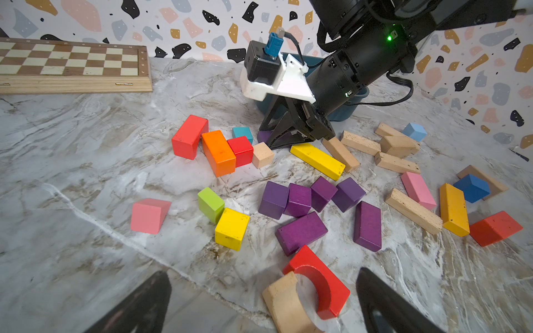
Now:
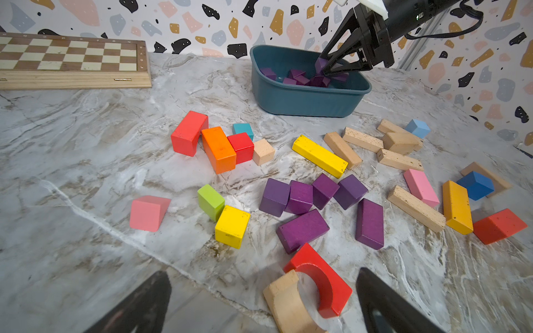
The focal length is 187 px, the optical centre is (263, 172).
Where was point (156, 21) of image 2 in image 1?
[157, 26]
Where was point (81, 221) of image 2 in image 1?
[82, 223]
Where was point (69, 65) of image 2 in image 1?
[71, 69]
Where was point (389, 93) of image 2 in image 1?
[386, 97]
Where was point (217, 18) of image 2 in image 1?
[217, 24]
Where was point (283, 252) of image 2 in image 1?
[282, 254]
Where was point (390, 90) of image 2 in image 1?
[387, 94]
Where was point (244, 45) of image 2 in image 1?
[243, 50]
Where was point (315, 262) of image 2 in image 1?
[314, 263]
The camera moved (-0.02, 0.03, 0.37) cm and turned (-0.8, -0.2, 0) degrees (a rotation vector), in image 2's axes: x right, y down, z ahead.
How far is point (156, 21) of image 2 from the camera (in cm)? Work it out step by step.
Match in image 1: (157, 26)
Lens distortion: small, but non-square pixels can throw off triangulation
Depth ≈ 43.0 cm
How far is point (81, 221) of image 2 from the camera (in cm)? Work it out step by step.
Match in image 1: (82, 223)
Lens distortion: small
Without the rotation = (82, 223) rotated by (0.8, 0.2, 0) degrees = (84, 220)
Shift in x = 84 - 81 = 3 px, too small to triangulate
Depth ≈ 19.2 cm
